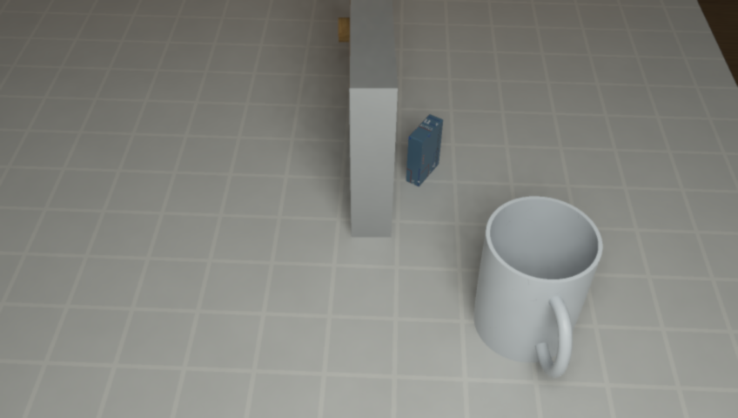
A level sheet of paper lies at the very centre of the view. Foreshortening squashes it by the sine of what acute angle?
approx. 46 degrees
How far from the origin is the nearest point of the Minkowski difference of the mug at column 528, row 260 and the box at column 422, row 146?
approx. 13.6 cm
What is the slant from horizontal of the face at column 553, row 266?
approx. 89 degrees
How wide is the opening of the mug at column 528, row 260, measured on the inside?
approx. 8.0 cm
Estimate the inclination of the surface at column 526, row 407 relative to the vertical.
approx. 90 degrees
